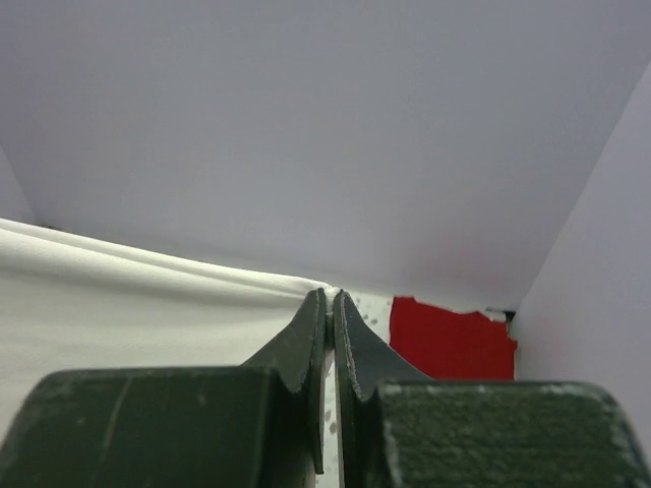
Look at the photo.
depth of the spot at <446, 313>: 84 centimetres
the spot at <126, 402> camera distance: 3 centimetres
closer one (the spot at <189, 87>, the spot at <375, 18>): The spot at <375, 18>
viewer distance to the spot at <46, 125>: 82 centimetres
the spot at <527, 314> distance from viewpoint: 82 centimetres
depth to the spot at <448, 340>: 79 centimetres
